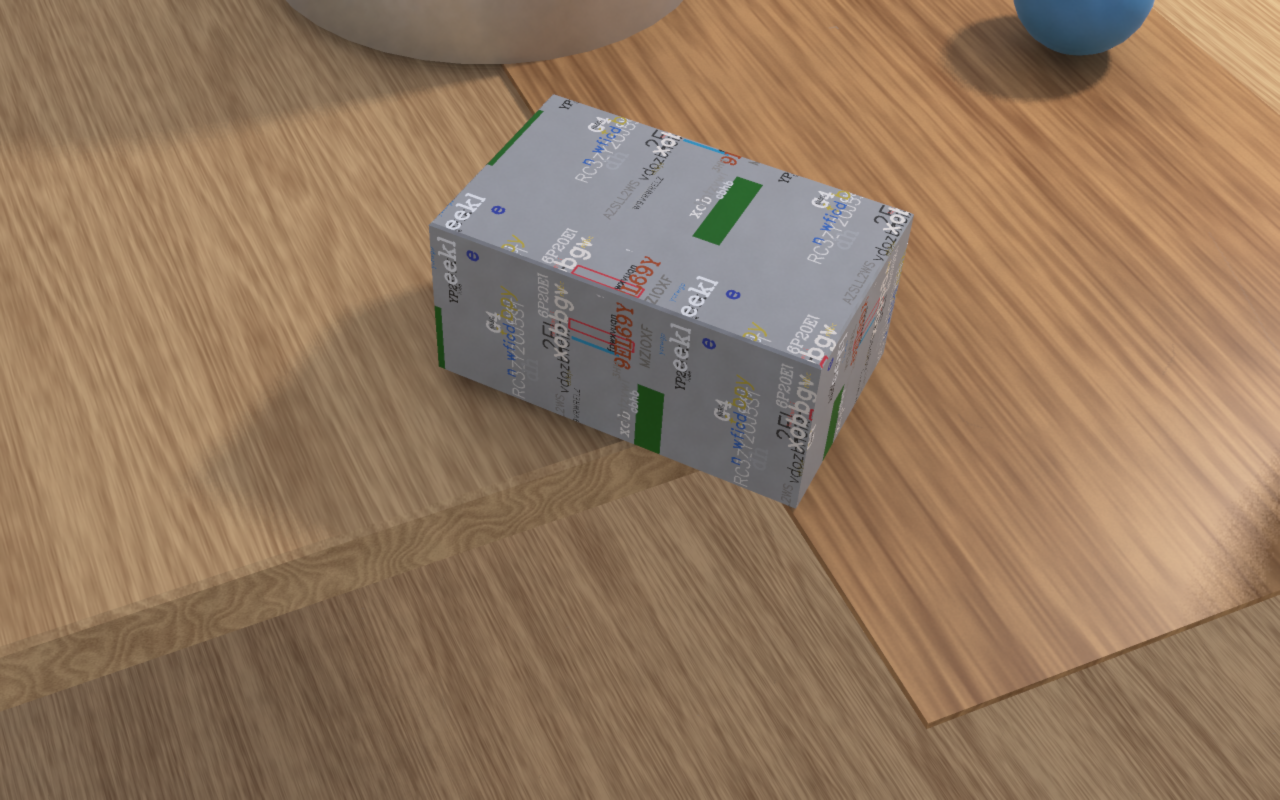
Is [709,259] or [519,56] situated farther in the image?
[519,56]

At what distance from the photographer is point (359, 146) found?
22.65 inches

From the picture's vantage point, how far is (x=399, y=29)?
60.4 cm

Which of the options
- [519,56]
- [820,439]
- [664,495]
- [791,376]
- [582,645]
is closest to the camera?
[791,376]

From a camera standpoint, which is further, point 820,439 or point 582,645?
point 582,645

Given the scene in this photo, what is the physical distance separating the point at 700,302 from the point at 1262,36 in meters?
0.36

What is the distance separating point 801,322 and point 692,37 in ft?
0.79

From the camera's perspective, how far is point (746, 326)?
42.4 cm

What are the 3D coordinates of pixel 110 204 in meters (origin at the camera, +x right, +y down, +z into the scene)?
(-0.188, -0.069, 0.546)

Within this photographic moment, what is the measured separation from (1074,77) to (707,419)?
271 millimetres

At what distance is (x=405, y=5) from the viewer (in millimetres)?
594

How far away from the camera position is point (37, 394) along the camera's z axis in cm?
48.1

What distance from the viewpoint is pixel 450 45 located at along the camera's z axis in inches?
23.81

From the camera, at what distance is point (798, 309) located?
43.0 centimetres

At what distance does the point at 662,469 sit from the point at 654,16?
0.23 m

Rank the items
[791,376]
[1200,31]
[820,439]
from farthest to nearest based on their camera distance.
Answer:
[1200,31] → [820,439] → [791,376]

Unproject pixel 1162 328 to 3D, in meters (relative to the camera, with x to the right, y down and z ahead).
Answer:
(0.177, -0.024, 0.521)

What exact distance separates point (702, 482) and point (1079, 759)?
1.518ft

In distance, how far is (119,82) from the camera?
1.958 feet

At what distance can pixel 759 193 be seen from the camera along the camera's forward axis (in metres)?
0.47

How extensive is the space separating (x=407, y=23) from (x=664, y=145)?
17.0 cm

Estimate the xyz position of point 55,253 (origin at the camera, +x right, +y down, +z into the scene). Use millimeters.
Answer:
(-200, -50, 527)
